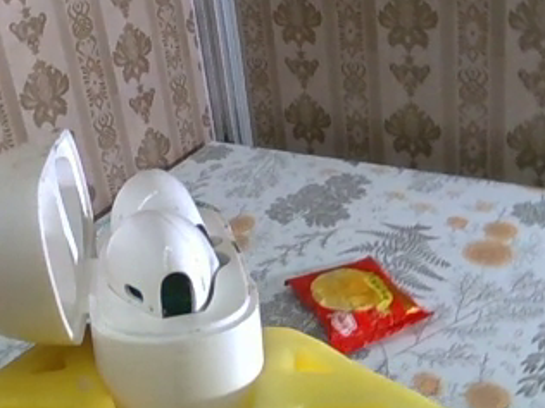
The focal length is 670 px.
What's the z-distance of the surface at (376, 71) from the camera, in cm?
Roughly 81.5 cm from the viewpoint.
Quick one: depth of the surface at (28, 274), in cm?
It's 7.0 cm away.
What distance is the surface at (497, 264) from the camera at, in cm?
Its depth is about 61.9 cm.
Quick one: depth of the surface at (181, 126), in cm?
Close to 88.9 cm.
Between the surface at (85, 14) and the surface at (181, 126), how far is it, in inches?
Approximately 8.9 in.
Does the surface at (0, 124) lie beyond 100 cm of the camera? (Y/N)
N
